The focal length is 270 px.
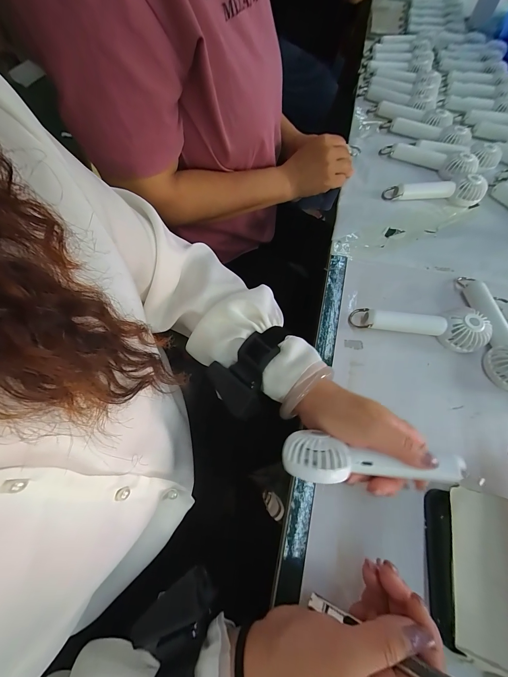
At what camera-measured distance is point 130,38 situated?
0.232 m

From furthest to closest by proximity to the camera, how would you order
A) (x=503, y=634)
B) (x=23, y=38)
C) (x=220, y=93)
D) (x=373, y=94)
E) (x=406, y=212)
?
(x=373, y=94)
(x=406, y=212)
(x=220, y=93)
(x=23, y=38)
(x=503, y=634)

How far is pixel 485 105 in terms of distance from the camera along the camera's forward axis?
56.2 cm

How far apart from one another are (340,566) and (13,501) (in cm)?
27.0

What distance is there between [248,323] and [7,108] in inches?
8.43

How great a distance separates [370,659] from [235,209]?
488mm

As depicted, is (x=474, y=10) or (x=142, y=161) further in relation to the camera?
(x=474, y=10)

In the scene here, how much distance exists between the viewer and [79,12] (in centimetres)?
21.7

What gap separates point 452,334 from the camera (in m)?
0.332

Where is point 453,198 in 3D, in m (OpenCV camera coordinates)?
(0.335, -0.236, 0.454)

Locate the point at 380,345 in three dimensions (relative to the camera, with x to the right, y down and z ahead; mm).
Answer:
(161, 8, 344)

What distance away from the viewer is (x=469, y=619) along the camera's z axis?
20.9 centimetres

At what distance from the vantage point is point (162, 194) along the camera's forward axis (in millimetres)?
357

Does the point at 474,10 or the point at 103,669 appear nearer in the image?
the point at 103,669

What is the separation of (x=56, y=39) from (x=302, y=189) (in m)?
0.331

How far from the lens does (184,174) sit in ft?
1.209

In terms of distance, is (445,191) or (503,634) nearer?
(503,634)

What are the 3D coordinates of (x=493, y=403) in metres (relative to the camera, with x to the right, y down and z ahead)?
(0.280, 0.076, 0.315)

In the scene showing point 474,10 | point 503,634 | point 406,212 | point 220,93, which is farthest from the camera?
point 474,10

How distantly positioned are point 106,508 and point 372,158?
66.5 centimetres

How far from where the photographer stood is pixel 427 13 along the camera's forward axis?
32.92 inches

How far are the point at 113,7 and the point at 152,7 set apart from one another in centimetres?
3.6

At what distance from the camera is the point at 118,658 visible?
0.690ft
